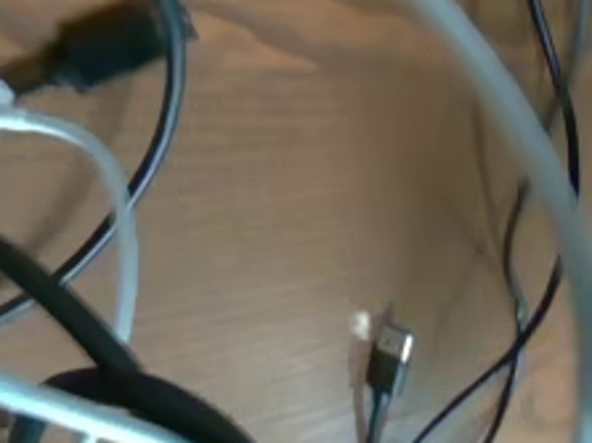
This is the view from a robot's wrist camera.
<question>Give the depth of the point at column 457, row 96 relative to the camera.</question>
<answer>14.2 inches.</answer>
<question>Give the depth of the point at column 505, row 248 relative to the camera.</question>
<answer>17.1 inches.</answer>
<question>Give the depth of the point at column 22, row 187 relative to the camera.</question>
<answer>8.7 inches.</answer>
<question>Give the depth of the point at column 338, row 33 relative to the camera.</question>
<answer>11.6 inches.</answer>
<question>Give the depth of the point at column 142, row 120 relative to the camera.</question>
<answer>9.6 inches.</answer>
